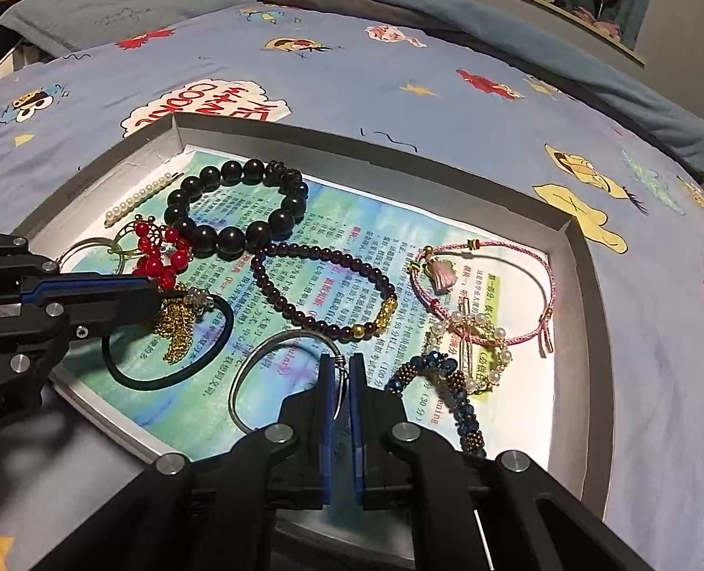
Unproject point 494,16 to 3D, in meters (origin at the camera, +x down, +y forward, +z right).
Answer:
(-0.760, 0.702, 0.416)

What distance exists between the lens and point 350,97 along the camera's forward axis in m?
0.340

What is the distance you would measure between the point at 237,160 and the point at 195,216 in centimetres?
6.2

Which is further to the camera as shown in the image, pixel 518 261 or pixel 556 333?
pixel 518 261

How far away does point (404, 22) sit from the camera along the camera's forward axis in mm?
761

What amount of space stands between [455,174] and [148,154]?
0.693ft

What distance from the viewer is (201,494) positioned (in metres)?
0.062

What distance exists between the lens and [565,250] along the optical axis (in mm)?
181

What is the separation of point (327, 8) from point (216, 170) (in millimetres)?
925

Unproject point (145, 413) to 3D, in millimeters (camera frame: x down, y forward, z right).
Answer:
(51, 112, -81)

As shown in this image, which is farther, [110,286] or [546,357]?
[546,357]

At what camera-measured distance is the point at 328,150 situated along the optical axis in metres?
0.207

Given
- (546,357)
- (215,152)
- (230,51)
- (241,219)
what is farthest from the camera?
(230,51)

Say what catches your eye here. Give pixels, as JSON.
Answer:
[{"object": "pink cord bracelet", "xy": [540, 262]}, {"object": "purple bead bracelet", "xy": [320, 251]}, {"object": "gold chain", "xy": [177, 330]}, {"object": "blue bead bracelet", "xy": [461, 397]}]

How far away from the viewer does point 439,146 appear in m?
0.288

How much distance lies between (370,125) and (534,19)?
194.5 cm

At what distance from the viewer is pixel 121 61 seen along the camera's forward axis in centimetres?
36.2

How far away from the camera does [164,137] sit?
0.710 feet
